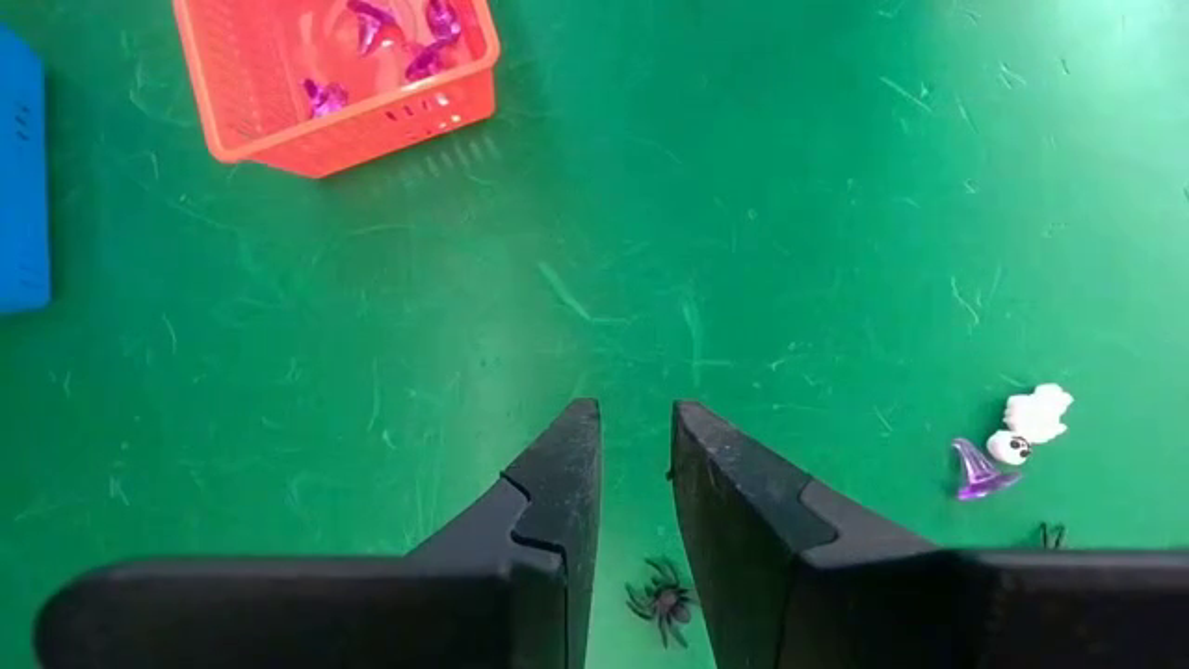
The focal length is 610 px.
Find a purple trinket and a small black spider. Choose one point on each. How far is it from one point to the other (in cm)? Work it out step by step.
Purple trinket: at (989, 480), depth ≈ 23.3 cm
Small black spider: at (662, 604), depth ≈ 23.7 cm
Difference across the image ≈ 13.6 cm
Depth difference = 23.7 - 23.3 = 0.4 cm
Total distance = √(difference across the image² + depth difference²) = √(13.6² + 0.4²) = 13.6 cm
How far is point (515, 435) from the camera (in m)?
0.251
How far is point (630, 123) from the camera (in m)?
0.269
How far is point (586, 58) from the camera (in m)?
0.275
